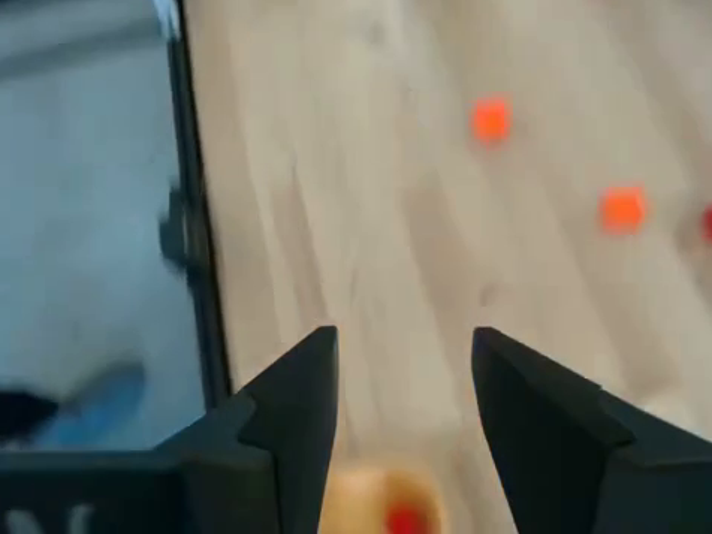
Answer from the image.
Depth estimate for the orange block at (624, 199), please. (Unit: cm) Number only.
46.3

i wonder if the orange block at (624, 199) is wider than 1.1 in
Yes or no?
Yes.

